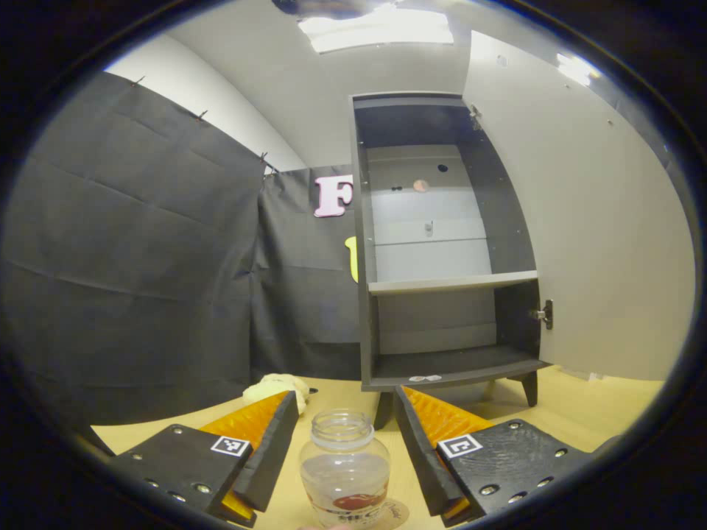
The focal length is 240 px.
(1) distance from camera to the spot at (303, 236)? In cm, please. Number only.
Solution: 118.7
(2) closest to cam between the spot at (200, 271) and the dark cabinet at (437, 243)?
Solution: dark cabinet at (437, 243)
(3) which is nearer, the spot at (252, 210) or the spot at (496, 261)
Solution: spot at (496, 261)
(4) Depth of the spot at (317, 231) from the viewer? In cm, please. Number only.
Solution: 119.0
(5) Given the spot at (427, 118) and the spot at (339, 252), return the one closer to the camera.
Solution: spot at (427, 118)
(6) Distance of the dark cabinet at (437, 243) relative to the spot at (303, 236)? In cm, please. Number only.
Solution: 72.7
